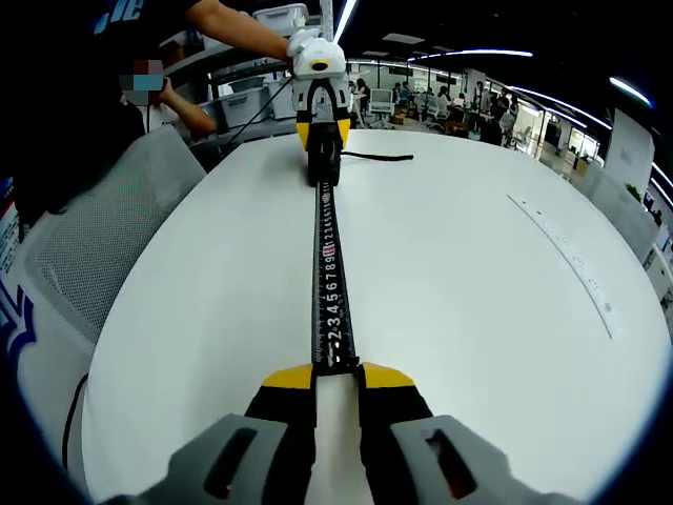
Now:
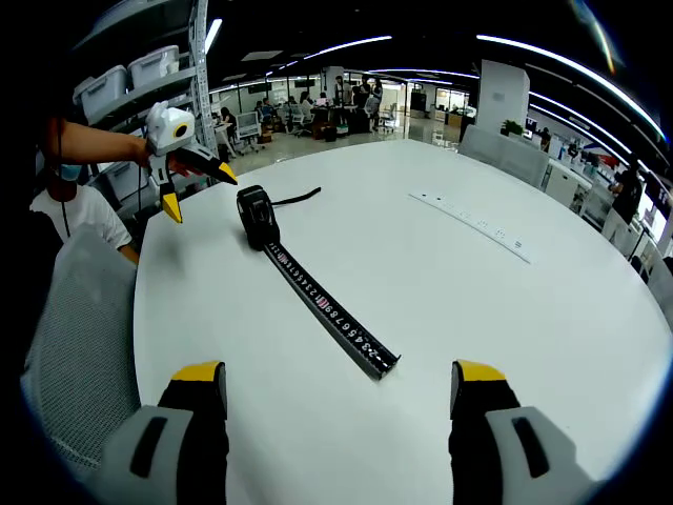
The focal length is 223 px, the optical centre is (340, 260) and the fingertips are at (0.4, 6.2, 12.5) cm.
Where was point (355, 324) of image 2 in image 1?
[342, 289]
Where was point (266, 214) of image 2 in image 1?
[329, 147]
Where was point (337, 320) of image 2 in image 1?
[327, 274]
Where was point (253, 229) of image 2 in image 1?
[313, 161]
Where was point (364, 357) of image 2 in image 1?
[319, 333]
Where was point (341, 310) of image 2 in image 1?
[339, 266]
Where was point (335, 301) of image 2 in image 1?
[341, 253]
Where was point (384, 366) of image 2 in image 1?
[334, 359]
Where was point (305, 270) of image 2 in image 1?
[335, 215]
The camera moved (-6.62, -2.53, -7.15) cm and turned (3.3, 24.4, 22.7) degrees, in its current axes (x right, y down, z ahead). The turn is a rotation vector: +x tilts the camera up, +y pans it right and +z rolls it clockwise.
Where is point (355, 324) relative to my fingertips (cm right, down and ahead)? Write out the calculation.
Match in image 1: (342, 289)
Lens distortion: small
With the camera's turn undone = (342, 289) rotated by (-3.3, -24.4, -22.7) degrees = (259, 321)
Parallax in x = 259 − 355 = -96 px
Pixels from centre = 259 − 340 = -81 px
Depth = (focal length × move right − pixels from centre × move ahead) ÷ parallax = (223 × (-6.62) − (-81) × (-7.15)) ÷ (-96) = (-1476.26 − 579.15) ÷ (-96) = -2055.41 ÷ (-96) = 21.4 cm
Right of the camera ≈ 1.6 cm
Down from the camera ≈ 6.4 cm
From the fingertips = (right, down, depth) − fingertips = (1.6, 6.4, 21.4) − (0.4, 6.2, 12.5) = (1.2, 0.2, 8.9) cm
Would closing now pinch that exact spot? no
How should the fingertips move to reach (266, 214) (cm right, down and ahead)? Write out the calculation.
Match in image 1: (329, 147)
Lens distortion: small
With the camera's turn undone = (329, 147) rotated by (-3.3, -24.4, -22.7) degrees = (180, 180)
Parallax in x = 180 − 266 = -86 px
Pixels from centre = 180 − 340 = -160 px
Depth = (focal length × move right − pixels from centre × move ahead) ÷ parallax = (223 × (-6.62) − (-160) × (-7.15)) ÷ (-86) = (-1476.26 − 1144) ÷ (-86) = -2620.26 ÷ (-86) = 30.5 cm
Right of the camera ≈ -10.6 cm
Down from the camera ≈ -6.6 cm
From the fingertips = (right, down, depth) − fingertips = (-10.6, -6.6, 30.5) − (0.4, 6.2, 12.5) = (-11.0, -12.8, 18.0) cm
Would closing now pinch that exact spot? no
